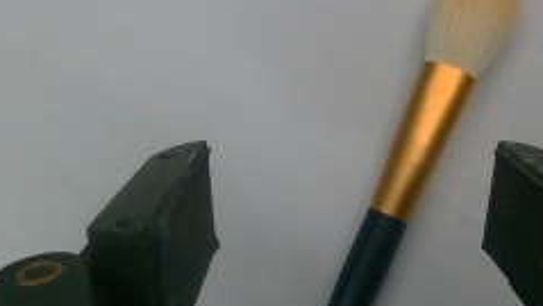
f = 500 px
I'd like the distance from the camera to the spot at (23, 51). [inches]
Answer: Approx. 7.5 inches
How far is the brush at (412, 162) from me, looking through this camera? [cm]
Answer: Approx. 13.5 centimeters
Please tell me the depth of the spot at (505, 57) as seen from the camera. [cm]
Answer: Approx. 14.0 centimeters
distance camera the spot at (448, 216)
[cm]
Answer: Approx. 13.9 centimeters
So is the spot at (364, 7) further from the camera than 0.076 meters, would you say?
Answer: Yes
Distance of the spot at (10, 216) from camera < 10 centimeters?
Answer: No
